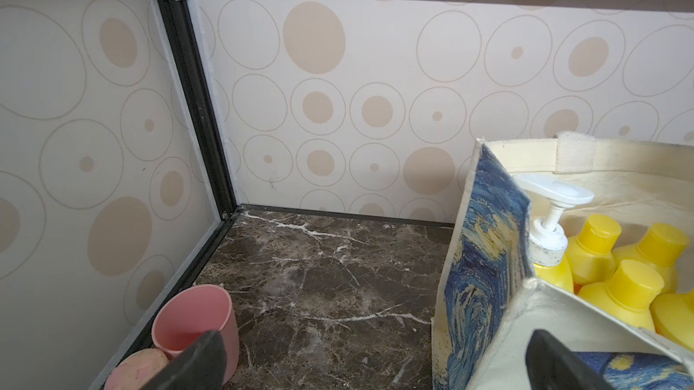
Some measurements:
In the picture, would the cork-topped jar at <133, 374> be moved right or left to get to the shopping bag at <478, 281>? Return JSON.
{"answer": "right"}

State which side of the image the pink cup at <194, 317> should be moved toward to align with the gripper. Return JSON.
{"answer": "right"}

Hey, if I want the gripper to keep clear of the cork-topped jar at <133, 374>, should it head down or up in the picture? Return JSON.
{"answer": "up"}

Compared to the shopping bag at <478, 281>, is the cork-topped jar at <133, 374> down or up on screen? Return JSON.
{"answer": "down"}

